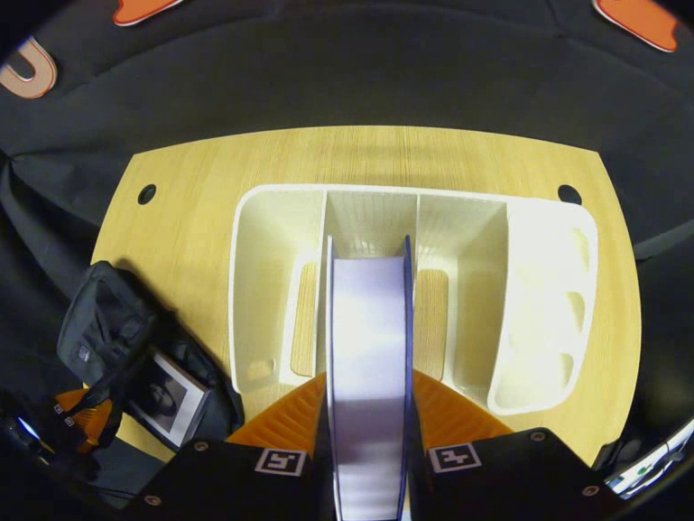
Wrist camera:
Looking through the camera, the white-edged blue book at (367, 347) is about 4.5 inches away.
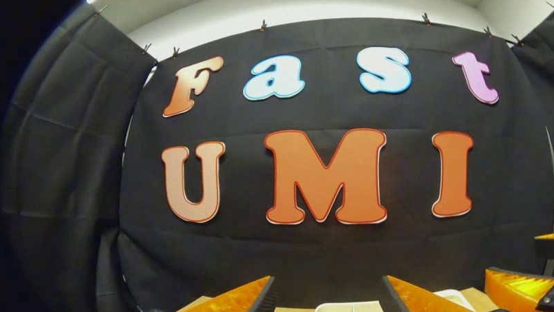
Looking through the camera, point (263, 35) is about 33.6 inches away.
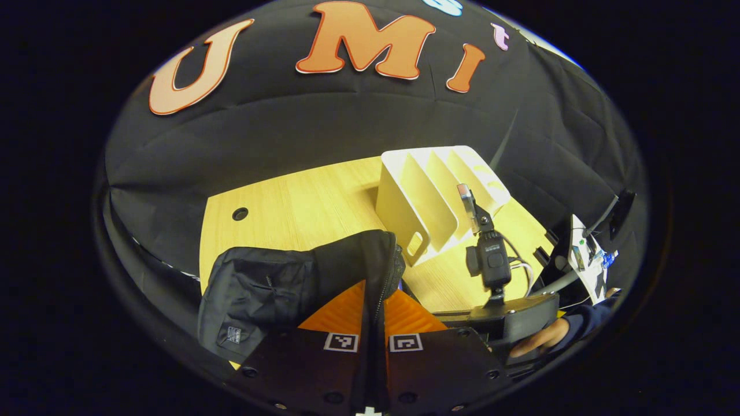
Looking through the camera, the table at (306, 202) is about 21.1 inches away.
